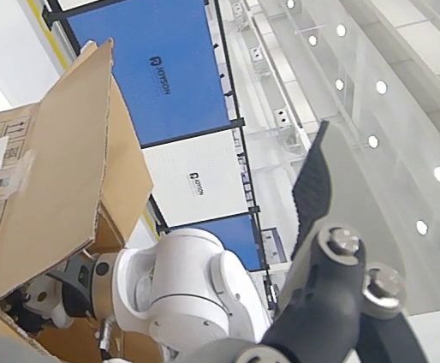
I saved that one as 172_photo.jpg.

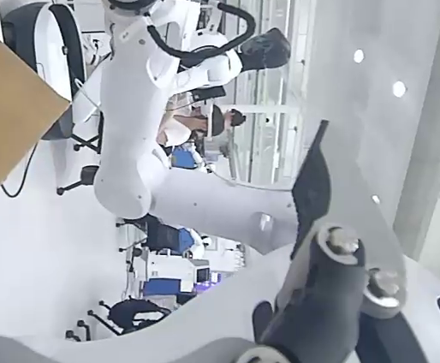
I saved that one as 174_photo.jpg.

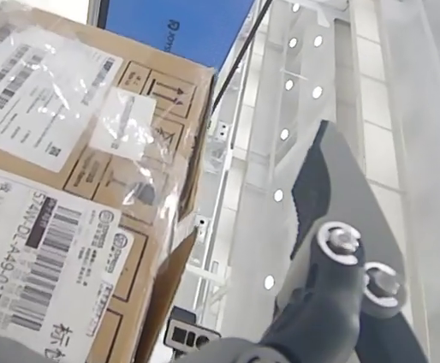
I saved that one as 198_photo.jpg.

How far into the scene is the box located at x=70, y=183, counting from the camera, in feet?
0.7
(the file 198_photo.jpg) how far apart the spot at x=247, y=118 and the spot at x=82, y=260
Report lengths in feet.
23.1
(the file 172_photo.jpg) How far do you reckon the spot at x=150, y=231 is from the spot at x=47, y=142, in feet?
13.2
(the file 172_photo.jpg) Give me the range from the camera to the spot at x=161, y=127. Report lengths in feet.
11.3
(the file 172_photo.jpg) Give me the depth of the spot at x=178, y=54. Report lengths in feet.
9.5
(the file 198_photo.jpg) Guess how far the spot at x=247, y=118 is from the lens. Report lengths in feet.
23.3
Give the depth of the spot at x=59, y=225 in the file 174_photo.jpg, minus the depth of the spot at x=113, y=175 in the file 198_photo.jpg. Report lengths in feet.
9.2
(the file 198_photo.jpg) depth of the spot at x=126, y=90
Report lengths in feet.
0.8
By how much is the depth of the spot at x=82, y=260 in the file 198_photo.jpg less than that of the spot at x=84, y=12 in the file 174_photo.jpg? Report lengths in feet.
9.5
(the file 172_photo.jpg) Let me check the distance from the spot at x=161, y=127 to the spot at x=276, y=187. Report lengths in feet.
12.1
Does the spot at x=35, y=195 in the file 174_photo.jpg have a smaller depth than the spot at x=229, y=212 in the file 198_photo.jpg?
yes
